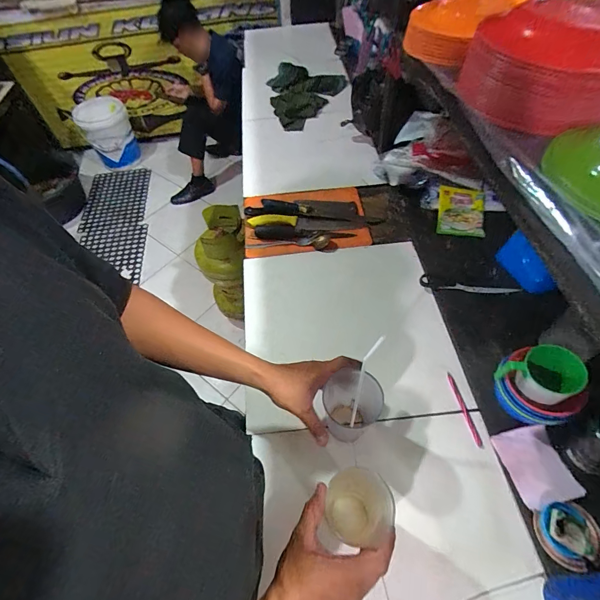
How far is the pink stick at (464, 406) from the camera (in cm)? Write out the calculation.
Opposite edges: (448, 373), (481, 449)
Actual span ≈ 14.2 cm
Span in pixels = √((481 - 448)² + (449 - 373)²) = 83 px
Focal length ≈ 350 px
Distance = focal length × actual span / span in pixels = 350 × 14.2 / 83 = 59.9 cm
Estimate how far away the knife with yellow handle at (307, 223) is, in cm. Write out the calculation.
Opposite edges: (247, 219), (380, 223)
Actual span ≈ 33.1 cm
Span in pixels = √((380 - 247)² + (223 - 219)²) = 133 px
Distance = focal length × actual span / span in pixels = 350 × 33.1 / 133 = 87.1 cm
